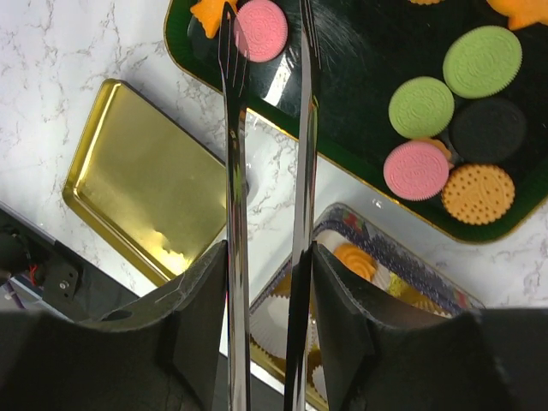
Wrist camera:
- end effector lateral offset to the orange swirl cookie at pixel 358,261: 7.7 centimetres to the right
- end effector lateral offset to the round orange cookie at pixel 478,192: 15.6 centimetres to the right
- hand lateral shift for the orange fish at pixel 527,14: 16.1 centimetres to the right
